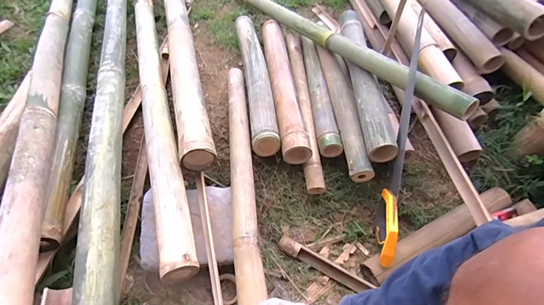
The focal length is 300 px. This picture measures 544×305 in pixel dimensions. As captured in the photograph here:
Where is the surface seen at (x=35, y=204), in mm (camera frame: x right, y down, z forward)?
(-414, 91, 529)

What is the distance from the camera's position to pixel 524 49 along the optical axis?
950mm

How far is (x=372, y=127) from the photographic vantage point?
2.358 feet

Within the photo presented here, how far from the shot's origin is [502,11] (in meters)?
0.807

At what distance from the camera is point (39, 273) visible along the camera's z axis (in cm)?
55.0

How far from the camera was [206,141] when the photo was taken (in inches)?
25.94

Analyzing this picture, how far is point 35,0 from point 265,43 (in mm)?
978

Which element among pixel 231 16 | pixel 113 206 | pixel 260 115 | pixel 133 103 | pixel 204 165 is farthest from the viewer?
pixel 231 16

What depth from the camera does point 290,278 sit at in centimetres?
69.4

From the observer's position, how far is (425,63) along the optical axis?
0.849 m

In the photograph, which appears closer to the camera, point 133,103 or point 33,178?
point 33,178

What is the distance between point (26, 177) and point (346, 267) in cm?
68.5

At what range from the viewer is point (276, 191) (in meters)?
0.785

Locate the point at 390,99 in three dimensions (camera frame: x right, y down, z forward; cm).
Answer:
(38.1, -16.9, 96.7)

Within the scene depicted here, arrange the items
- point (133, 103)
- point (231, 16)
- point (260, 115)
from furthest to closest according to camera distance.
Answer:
point (231, 16)
point (133, 103)
point (260, 115)

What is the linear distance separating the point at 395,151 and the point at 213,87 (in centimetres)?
57.5

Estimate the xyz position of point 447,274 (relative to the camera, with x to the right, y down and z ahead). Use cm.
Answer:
(22.2, 15.4, 38.1)

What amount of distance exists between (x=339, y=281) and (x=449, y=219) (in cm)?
31.3

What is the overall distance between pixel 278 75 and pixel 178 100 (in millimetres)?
299

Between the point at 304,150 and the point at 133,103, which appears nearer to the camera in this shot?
the point at 304,150

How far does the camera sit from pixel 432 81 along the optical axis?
0.690 m

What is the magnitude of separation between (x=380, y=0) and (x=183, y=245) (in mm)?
1081

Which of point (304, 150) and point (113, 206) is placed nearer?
point (113, 206)
